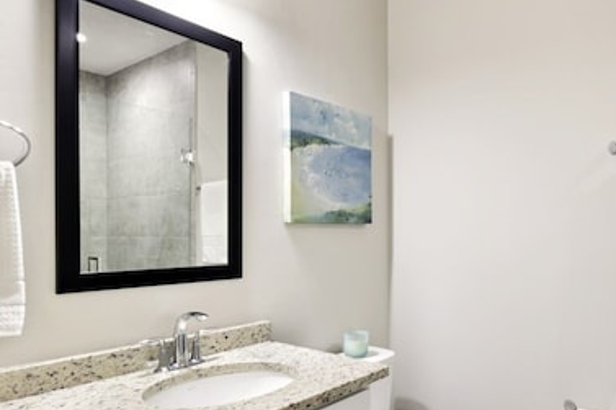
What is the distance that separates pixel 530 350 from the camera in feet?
5.38

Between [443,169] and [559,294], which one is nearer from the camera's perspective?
[559,294]

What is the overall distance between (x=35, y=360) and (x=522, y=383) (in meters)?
1.60

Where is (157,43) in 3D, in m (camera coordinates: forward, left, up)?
(1.47, 0.41, 0.46)

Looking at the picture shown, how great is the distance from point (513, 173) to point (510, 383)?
0.86 m

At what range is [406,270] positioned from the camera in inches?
82.6

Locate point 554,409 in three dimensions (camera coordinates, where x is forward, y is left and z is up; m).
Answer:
(1.55, -0.95, -0.79)

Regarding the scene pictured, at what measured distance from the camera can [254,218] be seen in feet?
5.43

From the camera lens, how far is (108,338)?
129 cm

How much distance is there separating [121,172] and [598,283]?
1595 millimetres

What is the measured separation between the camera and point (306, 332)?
177cm

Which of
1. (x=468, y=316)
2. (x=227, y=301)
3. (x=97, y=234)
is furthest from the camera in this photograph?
(x=468, y=316)

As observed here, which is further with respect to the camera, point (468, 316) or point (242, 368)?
point (468, 316)

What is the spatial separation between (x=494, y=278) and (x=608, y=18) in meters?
1.05

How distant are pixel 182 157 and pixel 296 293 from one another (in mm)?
639

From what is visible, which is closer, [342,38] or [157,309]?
[157,309]

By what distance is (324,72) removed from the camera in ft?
6.33

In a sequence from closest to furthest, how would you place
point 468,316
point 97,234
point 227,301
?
point 97,234, point 227,301, point 468,316

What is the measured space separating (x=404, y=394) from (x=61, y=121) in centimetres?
172

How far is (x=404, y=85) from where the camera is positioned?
7.09 ft

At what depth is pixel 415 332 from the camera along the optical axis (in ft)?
6.69

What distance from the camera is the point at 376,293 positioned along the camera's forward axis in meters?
2.10

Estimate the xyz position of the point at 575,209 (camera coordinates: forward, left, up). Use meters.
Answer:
(1.56, -1.00, -0.02)
